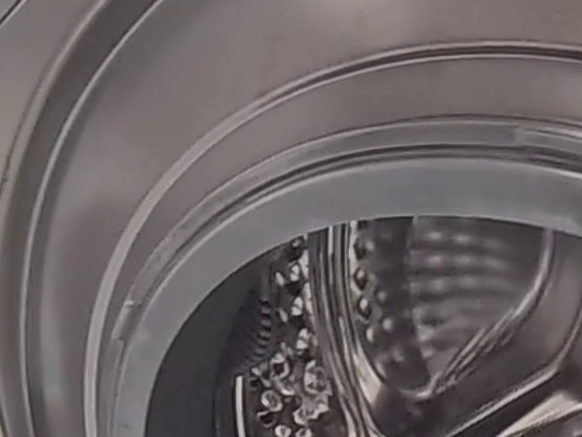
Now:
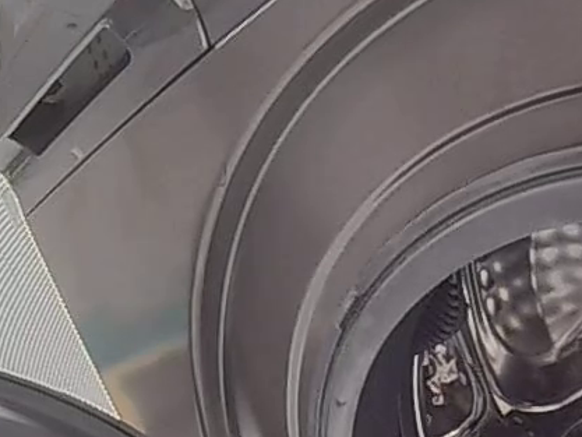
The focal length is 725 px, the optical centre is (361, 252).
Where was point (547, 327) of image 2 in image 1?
[425, 360]
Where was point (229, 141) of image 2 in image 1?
[15, 132]
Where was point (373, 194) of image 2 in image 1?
[149, 192]
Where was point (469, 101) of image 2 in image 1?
[237, 83]
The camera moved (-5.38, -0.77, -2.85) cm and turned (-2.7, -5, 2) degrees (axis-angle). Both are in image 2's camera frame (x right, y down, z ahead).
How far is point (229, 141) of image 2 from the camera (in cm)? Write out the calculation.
Match in image 1: (15, 132)
Lens distortion: too large to triangulate
Depth by eye ≈ 28.5 cm
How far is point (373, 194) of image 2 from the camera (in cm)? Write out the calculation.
Match in image 1: (149, 192)
Lens distortion: small
Without the rotation = (149, 192) rotated by (2.7, 5, -2) degrees = (213, 165)
Disparity in x = 213 − 373 = -160 px
Pixels from centre = 213 − 361 = -148 px
Depth = (focal length × move right − pixels from centre × move ahead) ÷ disparity = (725 × (-5.38) − (-148) × (-2.85)) ÷ (-160) = (-3900.5 − 421.8) ÷ (-160) = -4322.3 ÷ (-160) = 27.0 cm
